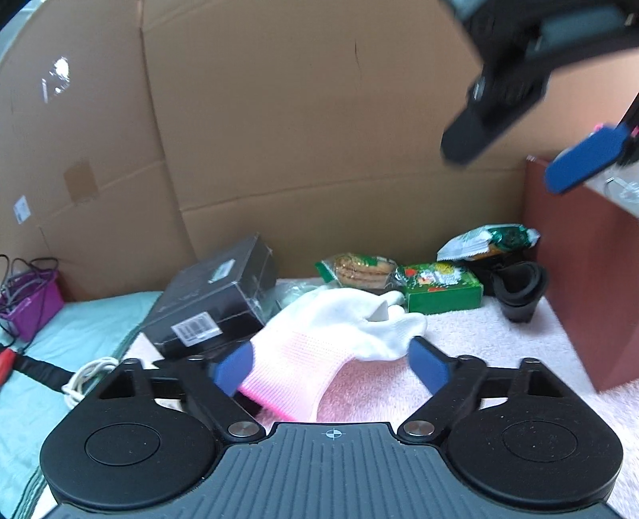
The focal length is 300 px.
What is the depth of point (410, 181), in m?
0.26
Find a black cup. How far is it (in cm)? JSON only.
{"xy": [519, 292], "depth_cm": 18.7}
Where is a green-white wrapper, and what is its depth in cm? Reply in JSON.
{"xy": [487, 240], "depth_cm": 21.6}
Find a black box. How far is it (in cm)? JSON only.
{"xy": [220, 300], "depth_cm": 19.8}
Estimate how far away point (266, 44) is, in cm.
20.4
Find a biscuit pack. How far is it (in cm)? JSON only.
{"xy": [360, 270], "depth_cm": 25.1}
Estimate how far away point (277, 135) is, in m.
0.25
